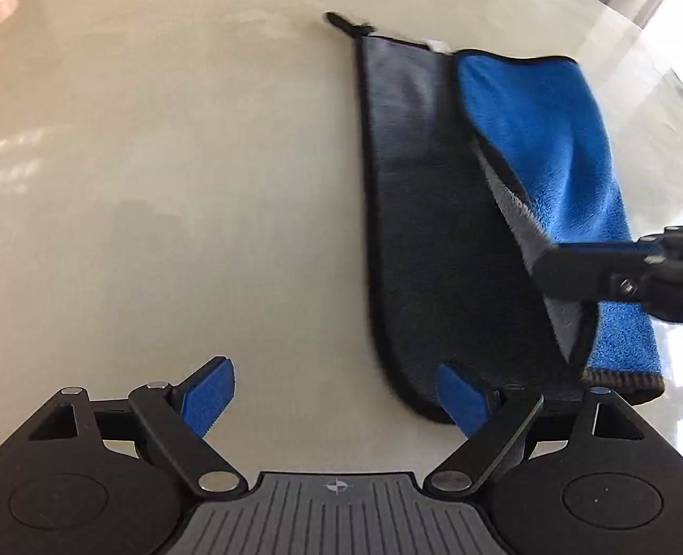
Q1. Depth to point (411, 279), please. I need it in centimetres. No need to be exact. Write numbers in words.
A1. Twenty centimetres.

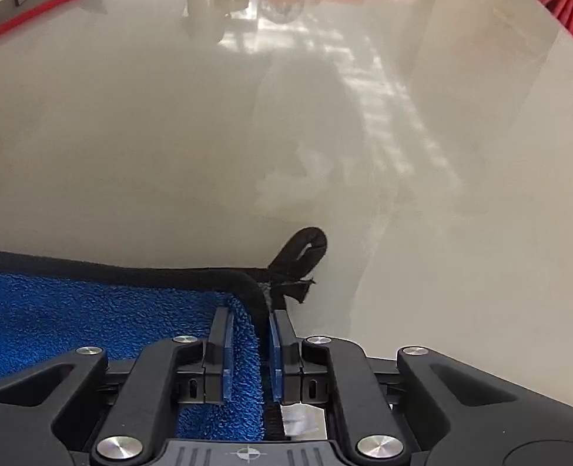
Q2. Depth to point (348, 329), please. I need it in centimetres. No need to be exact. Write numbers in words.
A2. Twenty-three centimetres.

